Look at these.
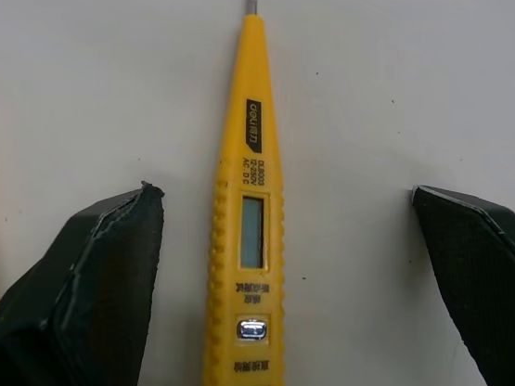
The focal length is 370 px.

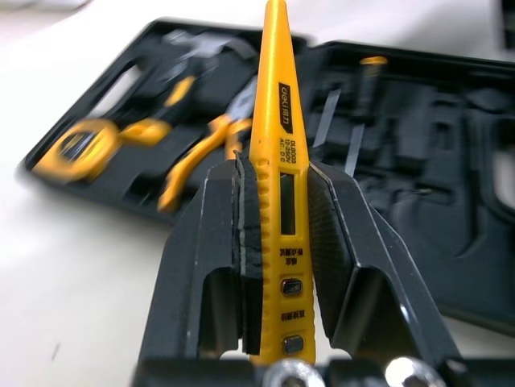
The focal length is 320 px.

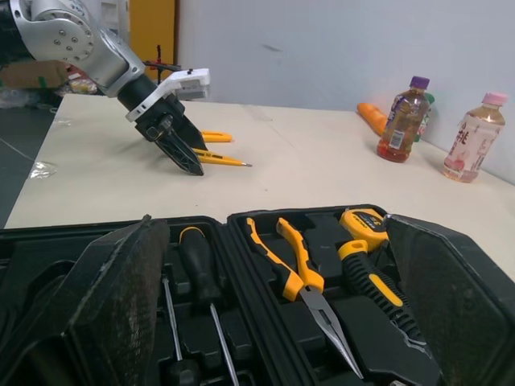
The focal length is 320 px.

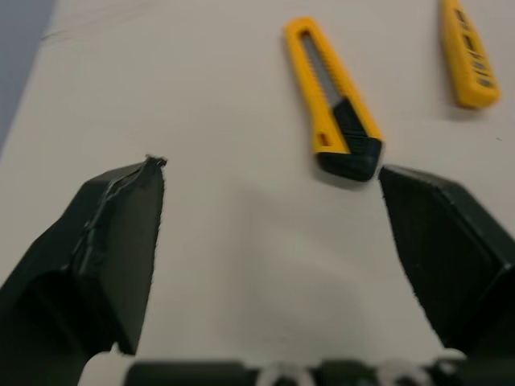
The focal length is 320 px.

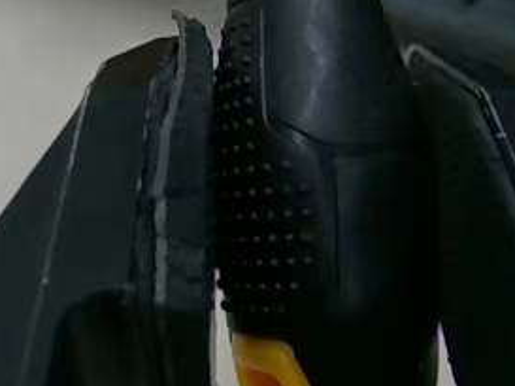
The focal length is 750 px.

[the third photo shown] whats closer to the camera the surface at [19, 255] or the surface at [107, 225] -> the surface at [19, 255]
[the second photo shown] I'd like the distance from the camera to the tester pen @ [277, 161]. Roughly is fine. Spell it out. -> nine centimetres
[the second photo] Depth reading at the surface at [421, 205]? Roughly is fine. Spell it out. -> twenty-one centimetres
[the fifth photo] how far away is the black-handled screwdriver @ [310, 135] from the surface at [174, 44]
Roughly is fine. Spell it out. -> two centimetres
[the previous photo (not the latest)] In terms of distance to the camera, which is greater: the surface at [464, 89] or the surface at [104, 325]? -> the surface at [464, 89]
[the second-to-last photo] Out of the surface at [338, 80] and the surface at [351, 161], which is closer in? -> the surface at [351, 161]
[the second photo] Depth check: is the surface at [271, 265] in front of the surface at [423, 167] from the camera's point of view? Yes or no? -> yes
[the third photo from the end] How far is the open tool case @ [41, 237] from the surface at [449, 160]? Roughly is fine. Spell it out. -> sixty-two centimetres
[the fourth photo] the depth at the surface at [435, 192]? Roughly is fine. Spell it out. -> seven centimetres
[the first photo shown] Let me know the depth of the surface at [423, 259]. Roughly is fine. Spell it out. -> ten centimetres
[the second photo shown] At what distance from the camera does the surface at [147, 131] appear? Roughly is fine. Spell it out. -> twenty-five centimetres
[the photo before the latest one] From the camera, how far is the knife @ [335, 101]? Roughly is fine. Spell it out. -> nineteen centimetres
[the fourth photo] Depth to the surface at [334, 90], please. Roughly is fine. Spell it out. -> nineteen centimetres
